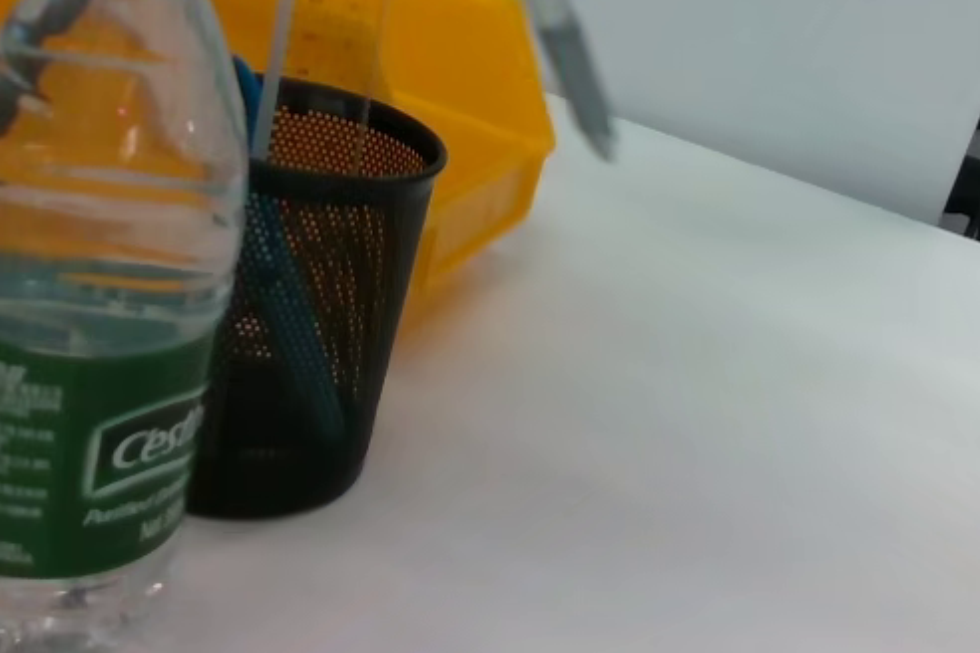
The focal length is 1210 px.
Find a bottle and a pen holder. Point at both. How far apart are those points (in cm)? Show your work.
Bottle: at (118, 118), depth ≈ 23.2 cm
Pen holder: at (339, 196), depth ≈ 30.7 cm
Offset in the image plane ≈ 2.9 cm
Depth offset = 30.7 − 23.2 = 7.5 cm
Straight-line distance = √(offset in the image plane² + depth offset²) = √(2.9² + 7.5²) = 8.0 cm
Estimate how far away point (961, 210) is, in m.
2.43
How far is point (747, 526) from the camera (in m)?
0.40
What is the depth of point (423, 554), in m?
0.34
